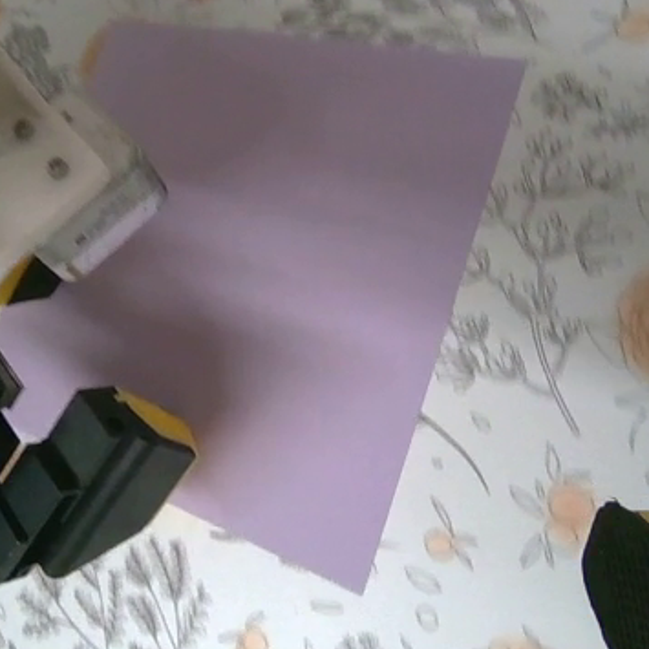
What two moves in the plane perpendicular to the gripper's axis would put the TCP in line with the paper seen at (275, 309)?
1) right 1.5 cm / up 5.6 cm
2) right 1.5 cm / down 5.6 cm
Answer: 2
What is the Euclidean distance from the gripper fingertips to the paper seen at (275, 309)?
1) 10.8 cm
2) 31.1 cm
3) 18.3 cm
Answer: 3
